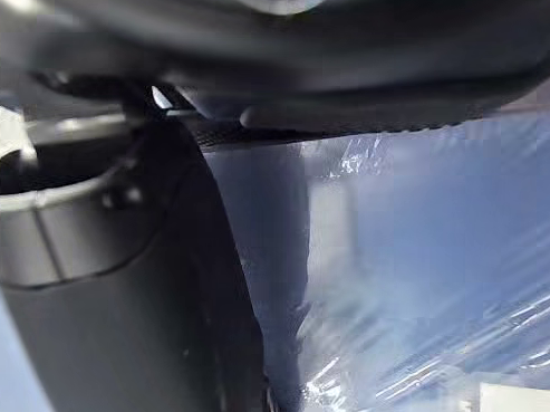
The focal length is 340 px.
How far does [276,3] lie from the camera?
0.130 ft

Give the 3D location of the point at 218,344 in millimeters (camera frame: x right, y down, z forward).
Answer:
(-10, 25, 59)

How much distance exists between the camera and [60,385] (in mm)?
51

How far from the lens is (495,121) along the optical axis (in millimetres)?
88

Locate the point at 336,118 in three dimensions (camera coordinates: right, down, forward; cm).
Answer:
(0.9, -1.3, 5.4)

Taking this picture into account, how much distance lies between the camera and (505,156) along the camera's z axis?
9.0 centimetres

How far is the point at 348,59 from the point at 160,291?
0.040 meters

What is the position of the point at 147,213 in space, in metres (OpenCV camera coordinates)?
(-0.018, 0.001, 0.046)

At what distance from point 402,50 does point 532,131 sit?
0.220ft

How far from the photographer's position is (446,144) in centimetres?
8.9

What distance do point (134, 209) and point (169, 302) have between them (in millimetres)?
15

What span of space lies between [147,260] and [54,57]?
28 millimetres

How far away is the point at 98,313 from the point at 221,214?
0.027 metres

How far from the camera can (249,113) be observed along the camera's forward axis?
0.051 m

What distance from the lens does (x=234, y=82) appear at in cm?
4.5

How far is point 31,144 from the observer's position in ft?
0.154

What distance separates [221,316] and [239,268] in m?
0.012

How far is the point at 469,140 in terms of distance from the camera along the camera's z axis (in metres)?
0.089
